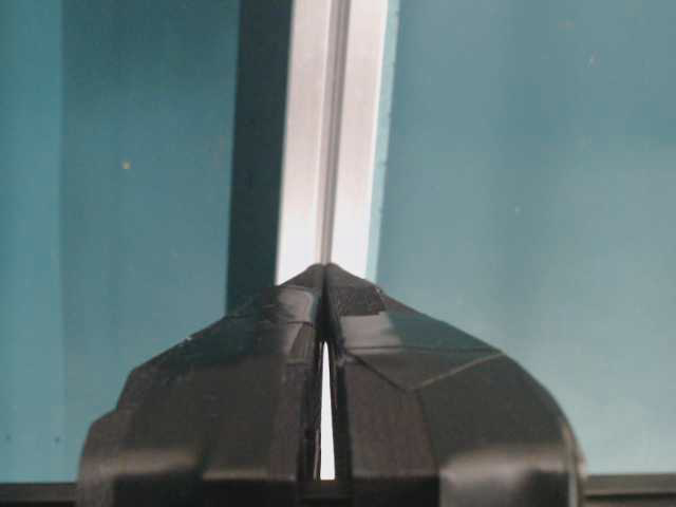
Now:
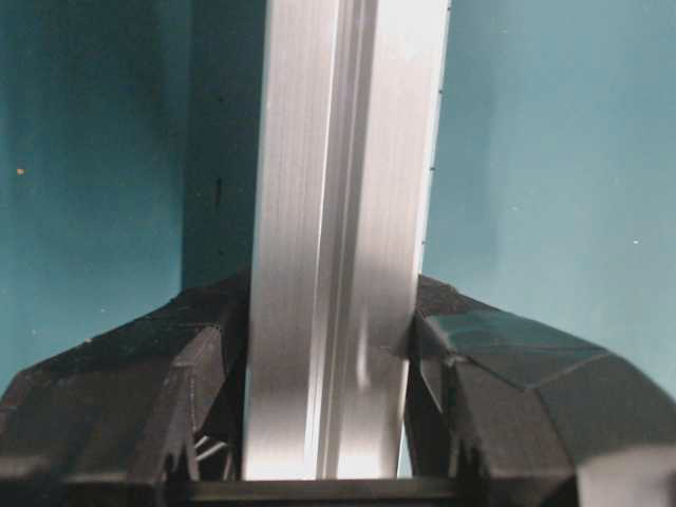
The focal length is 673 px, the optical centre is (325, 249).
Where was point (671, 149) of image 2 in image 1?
[537, 150]
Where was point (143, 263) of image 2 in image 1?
[202, 224]
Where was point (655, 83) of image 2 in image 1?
[525, 109]
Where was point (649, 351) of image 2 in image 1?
[530, 282]
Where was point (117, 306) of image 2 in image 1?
[185, 253]
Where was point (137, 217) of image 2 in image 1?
[199, 195]
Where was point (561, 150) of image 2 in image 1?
[467, 151]
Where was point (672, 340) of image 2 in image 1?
[545, 275]
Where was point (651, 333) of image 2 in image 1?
[531, 270]
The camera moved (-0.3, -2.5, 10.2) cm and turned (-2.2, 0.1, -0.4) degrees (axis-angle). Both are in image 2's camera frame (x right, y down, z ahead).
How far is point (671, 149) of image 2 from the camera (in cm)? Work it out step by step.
Match in image 1: (537, 150)
Lens distortion: small
With the camera's turn undone = (537, 150) rotated by (2.2, -0.1, 0.4) degrees = (538, 125)
Parallax in x = 538 − 671 = -133 px
Pixels from centre = 538 − 325 = 213 px
Depth = (focal length × move right − pixels from centre × move ahead) ÷ parallax = (673 × (-0.3) − 213 × 10.2) ÷ (-133) = (-201.9 − 2172.6) ÷ (-133) = -2374.5 ÷ (-133) = 17.9 cm
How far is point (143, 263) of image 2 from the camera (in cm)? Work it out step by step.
Match in image 1: (202, 224)
Lens distortion: small
With the camera's turn undone = (202, 224) rotated by (2.2, -0.1, 0.4) degrees = (201, 197)
Parallax in y = 197 − 263 = -66 px
Pixels from centre = 197 − 249 = -52 px
Depth = (focal length × move down − pixels from centre × move ahead) ÷ parallax = (673 × (-2.5) − (-52) × 10.2) ÷ (-66) = (-1682.5 − (-530.4)) ÷ (-66) = -1152.1 ÷ (-66) = 17.5 cm
